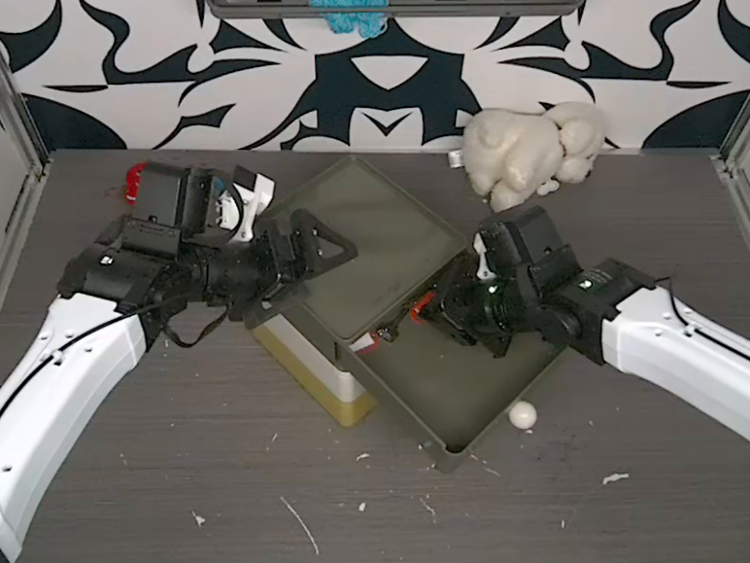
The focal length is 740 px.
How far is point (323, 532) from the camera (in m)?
0.850
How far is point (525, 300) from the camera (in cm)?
65.8
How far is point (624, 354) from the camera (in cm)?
58.8
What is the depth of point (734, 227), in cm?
114.5
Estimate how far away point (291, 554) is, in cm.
83.6
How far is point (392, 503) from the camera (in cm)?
86.9
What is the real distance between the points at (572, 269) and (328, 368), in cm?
29.9
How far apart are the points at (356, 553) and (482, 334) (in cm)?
30.1
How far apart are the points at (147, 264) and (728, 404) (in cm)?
43.8
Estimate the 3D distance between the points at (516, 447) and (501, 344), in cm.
20.8
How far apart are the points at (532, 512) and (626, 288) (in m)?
0.377
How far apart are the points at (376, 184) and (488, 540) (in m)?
0.438
